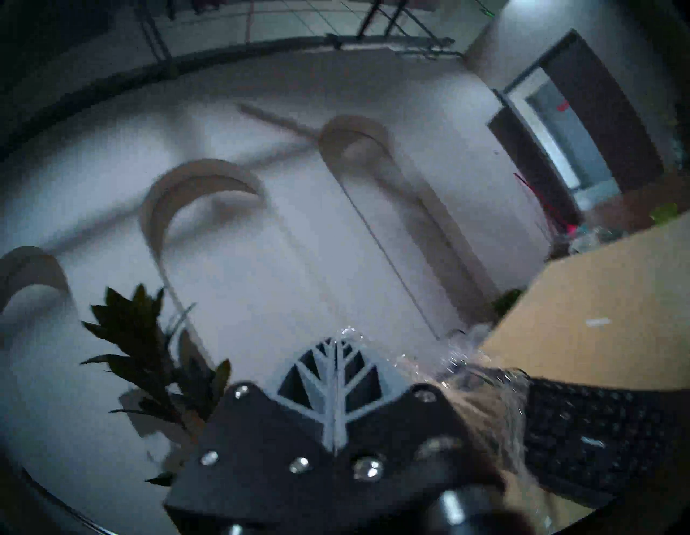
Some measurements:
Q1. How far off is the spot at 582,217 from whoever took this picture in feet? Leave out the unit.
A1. 9.6

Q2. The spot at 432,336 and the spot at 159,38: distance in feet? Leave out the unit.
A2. 10.4

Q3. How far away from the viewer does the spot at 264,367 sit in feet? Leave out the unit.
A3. 5.2

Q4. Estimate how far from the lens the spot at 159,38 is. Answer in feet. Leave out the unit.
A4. 5.3

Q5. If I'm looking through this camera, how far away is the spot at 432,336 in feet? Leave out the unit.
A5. 6.0

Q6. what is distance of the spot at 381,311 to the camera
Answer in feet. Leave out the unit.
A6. 5.7

